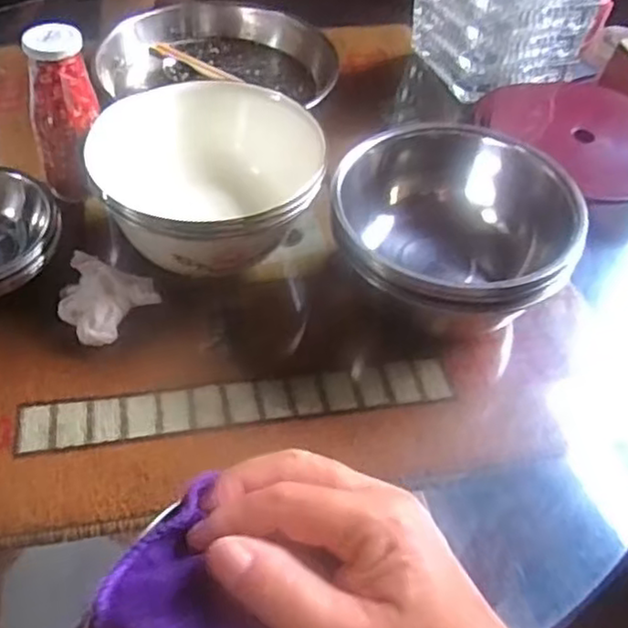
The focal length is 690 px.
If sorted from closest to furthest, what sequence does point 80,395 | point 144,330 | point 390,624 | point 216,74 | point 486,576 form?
point 390,624 → point 486,576 → point 80,395 → point 144,330 → point 216,74

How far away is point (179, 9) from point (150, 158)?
30.5 centimetres

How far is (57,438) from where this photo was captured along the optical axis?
499mm

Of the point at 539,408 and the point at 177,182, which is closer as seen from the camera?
the point at 539,408

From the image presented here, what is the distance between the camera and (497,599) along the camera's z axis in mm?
472

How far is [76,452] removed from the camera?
1.615ft

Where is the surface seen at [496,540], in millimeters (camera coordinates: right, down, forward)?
(123, 155, 496)

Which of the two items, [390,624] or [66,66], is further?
[66,66]

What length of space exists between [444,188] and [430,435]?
208 millimetres

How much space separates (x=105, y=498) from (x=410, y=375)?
256 mm

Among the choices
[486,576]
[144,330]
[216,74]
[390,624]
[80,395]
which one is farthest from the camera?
[216,74]

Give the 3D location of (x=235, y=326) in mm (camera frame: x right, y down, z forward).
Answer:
(-72, 11, 614)

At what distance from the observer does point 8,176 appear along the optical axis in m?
0.578

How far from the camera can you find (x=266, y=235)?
572 mm

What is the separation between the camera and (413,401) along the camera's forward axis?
55.5cm

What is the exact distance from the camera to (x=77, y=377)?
54.5 cm

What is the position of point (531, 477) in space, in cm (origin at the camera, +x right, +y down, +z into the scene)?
(15.4, 11.7, 52.0)

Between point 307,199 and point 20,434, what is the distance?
0.295 meters

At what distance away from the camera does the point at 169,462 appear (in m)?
0.496

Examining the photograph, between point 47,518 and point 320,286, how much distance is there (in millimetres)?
327

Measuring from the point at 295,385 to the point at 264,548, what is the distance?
0.942ft

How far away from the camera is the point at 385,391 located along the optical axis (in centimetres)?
55.8

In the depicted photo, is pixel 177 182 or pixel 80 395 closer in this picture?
pixel 80 395
